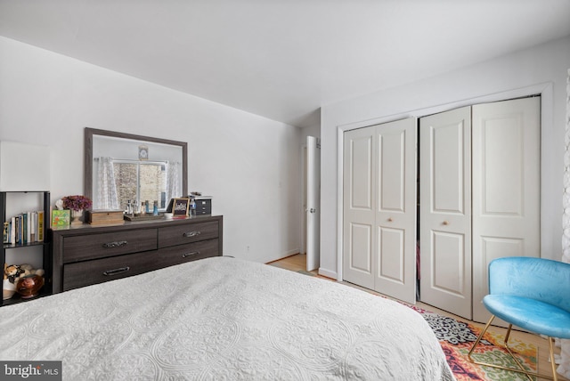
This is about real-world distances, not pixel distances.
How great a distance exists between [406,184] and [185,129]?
2858 millimetres

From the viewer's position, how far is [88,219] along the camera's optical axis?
2.29m

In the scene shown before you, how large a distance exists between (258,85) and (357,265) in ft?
8.75

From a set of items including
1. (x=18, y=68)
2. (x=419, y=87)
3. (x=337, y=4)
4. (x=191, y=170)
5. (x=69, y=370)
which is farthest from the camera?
(x=191, y=170)

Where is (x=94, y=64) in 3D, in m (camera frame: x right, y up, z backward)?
(-1.92, 1.27, -2.39)

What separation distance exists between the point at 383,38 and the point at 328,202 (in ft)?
7.01

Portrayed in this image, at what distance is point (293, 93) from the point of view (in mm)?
3121

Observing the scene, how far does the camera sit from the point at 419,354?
0.91m

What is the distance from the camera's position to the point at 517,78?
2172 mm

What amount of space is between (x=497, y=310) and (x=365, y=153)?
2.03 metres

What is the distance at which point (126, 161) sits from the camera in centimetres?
262

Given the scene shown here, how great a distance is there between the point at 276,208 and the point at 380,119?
2.33 m

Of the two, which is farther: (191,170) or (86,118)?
(191,170)

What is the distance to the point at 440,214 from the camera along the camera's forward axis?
2.59 m

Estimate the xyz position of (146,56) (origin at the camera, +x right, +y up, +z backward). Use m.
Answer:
(-1.31, 1.27, -2.24)

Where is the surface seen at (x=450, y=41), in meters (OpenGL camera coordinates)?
(1.40, 1.27, -2.02)

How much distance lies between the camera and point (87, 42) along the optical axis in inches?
79.8

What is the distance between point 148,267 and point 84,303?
1.27 metres

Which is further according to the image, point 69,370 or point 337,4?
point 337,4

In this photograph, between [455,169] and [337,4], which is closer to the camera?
[337,4]

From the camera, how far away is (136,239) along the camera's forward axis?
223 centimetres

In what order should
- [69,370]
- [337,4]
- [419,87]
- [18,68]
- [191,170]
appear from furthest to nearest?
[191,170] > [419,87] > [18,68] > [337,4] > [69,370]

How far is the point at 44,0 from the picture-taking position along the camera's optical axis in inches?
62.5
